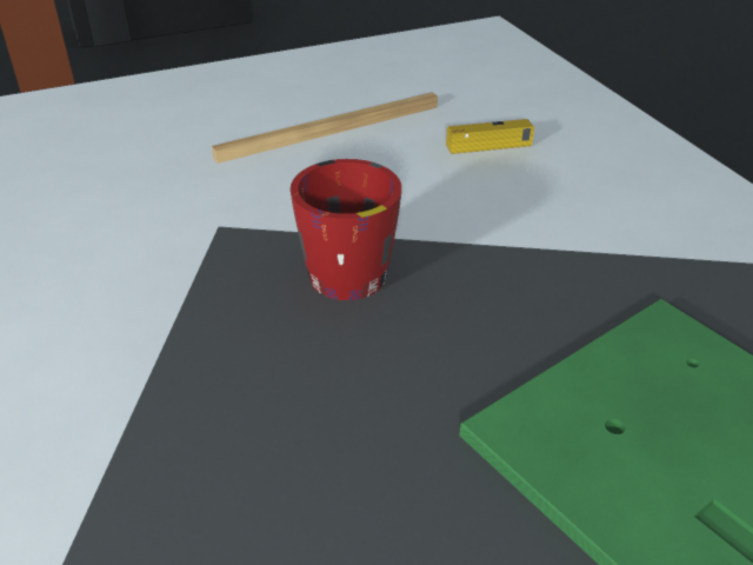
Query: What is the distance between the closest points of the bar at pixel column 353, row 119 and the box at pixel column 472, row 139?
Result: roughly 60 millimeters
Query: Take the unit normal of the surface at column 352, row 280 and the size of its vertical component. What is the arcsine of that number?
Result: roughly 9°
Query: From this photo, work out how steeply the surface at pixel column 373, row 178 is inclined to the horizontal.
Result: roughly 86°
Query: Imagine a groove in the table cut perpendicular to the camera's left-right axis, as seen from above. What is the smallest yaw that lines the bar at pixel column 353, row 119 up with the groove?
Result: roughly 61°
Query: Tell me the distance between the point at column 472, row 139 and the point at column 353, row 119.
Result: roughly 103 millimeters
